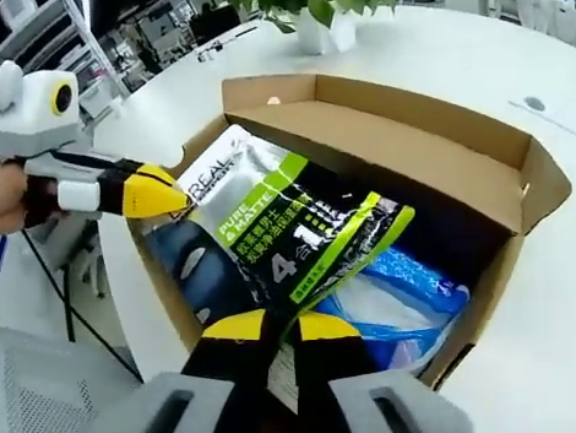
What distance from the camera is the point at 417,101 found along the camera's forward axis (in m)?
0.239

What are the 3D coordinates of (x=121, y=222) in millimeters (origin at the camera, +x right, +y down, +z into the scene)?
(-286, 15, 381)

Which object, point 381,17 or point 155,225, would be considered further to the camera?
point 381,17

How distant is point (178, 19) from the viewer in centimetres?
439.2

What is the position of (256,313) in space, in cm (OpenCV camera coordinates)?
(-1.3, 4.2, 10.5)

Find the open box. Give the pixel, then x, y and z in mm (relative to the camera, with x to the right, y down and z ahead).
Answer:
(425,149), at (118, -55, 192)

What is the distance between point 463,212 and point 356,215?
6.3 centimetres

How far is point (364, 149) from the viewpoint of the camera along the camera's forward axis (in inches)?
6.80

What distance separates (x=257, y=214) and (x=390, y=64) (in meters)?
0.428

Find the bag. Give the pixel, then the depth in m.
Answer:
[298,228], 0.140 m

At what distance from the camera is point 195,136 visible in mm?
256

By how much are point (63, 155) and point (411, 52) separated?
1.928ft

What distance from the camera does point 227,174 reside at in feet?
0.582

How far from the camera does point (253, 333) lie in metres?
0.088

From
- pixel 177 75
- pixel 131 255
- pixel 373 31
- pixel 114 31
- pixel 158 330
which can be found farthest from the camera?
pixel 114 31

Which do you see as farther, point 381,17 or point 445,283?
point 381,17

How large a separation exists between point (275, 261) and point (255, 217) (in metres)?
0.032

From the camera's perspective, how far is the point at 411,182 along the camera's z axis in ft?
0.452

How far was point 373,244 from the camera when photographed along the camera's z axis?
117 mm
